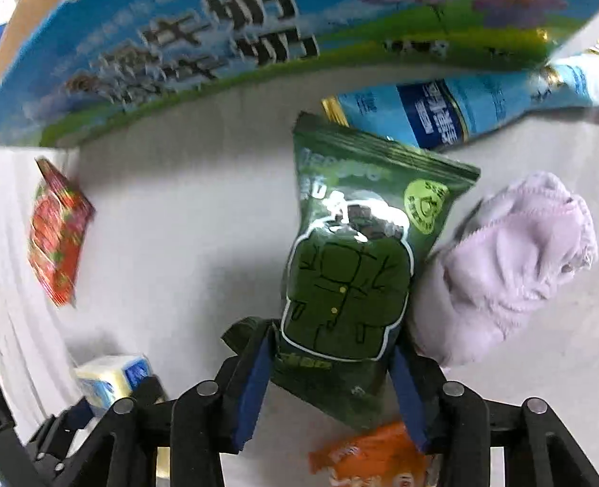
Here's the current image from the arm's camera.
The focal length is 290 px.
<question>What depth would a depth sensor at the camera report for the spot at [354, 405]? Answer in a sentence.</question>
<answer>The distance from the camera to the spot at [354, 405] is 11.2cm.</answer>
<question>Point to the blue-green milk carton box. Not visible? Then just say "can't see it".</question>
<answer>[217, 39]</answer>
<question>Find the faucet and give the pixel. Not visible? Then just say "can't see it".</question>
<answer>can't see it</answer>
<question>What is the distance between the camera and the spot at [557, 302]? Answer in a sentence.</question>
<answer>The z-distance from the camera to the spot at [557, 302] is 12.8cm.</answer>
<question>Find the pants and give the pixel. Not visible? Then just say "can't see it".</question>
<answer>can't see it</answer>
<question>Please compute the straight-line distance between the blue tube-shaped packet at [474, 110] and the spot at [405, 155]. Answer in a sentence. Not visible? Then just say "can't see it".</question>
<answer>A string stretched from the blue tube-shaped packet at [474, 110] to the spot at [405, 155] would measure 6.4cm.</answer>
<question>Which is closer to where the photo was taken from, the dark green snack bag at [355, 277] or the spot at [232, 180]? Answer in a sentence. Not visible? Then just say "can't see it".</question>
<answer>Between the dark green snack bag at [355, 277] and the spot at [232, 180], the lens is nearest to the dark green snack bag at [355, 277].</answer>
